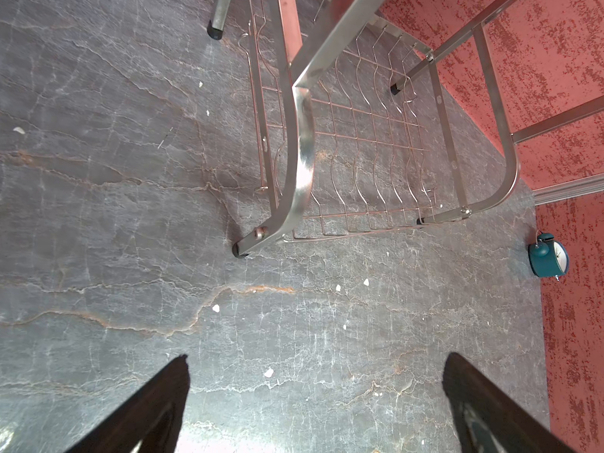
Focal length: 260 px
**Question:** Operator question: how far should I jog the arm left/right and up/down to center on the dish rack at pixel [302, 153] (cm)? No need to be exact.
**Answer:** Left: 1 cm, up: 6 cm.

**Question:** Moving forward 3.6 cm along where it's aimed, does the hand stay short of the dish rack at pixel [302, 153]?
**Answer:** Yes.

